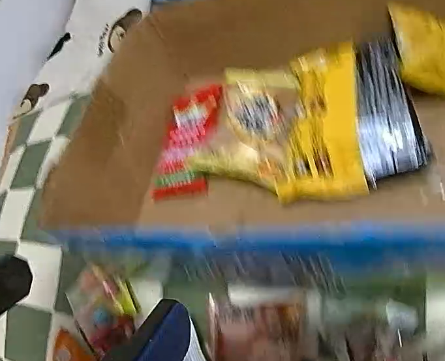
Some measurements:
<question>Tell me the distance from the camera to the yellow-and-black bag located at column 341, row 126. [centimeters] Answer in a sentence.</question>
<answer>Measured from the camera, the yellow-and-black bag located at column 341, row 126 is 27.1 centimetres away.</answer>
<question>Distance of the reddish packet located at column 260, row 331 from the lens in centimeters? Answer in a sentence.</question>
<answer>The depth of the reddish packet located at column 260, row 331 is 27.4 centimetres.</answer>
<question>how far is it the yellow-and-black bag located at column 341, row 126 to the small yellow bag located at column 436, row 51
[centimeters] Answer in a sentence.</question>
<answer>The Euclidean distance from the yellow-and-black bag located at column 341, row 126 to the small yellow bag located at column 436, row 51 measures 9.2 centimetres.</answer>
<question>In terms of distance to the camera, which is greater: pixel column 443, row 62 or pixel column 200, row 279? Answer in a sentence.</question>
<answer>In terms of distance to the camera, between pixel column 443, row 62 and pixel column 200, row 279 the larger belongs to pixel column 200, row 279.</answer>
